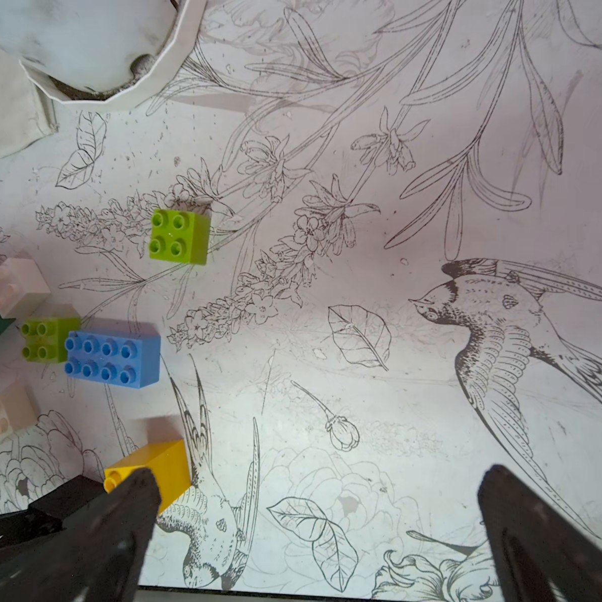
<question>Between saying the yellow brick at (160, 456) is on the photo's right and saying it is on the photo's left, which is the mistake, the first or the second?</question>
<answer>the first</answer>
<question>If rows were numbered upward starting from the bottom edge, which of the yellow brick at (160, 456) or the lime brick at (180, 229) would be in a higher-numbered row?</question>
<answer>the lime brick</answer>
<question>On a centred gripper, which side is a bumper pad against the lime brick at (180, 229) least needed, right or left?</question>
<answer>right</answer>
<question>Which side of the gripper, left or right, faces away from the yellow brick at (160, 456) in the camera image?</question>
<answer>right</answer>
